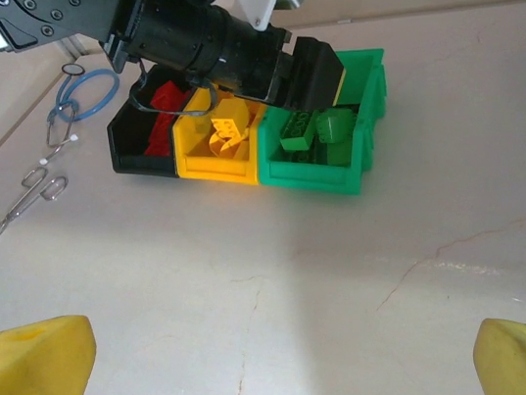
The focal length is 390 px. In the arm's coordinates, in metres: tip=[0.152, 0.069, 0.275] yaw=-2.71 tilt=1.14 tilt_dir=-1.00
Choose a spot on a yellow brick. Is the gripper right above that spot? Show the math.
Yellow brick: pixel (227, 120)
Where the gripper would land: below the image
Gap right in the image ≈ -0.128 m
Gap up in the image ≈ 0.330 m
Image right, in the arm's axes = (cos(yaw), sin(yaw)) = (cos(-2.71), sin(-2.71)) = (-0.908, -0.418)
Image up, in the arm's axes = (-sin(yaw), cos(yaw)) = (0.418, -0.908)
Move = gap right · image right + gap up · image up = -0.128 · (-0.908, -0.418) + 0.330 · (0.418, -0.908) = (0.254, -0.246) m
Goal = tip + move = (0.152, 0.069) + (0.254, -0.246) = (0.406, -0.177) m
Distance to move = √(0.254² + (-0.246)²) = 0.354 m
Lined up (within 0.02 m)? 0.354 ≥ 0.02, so no
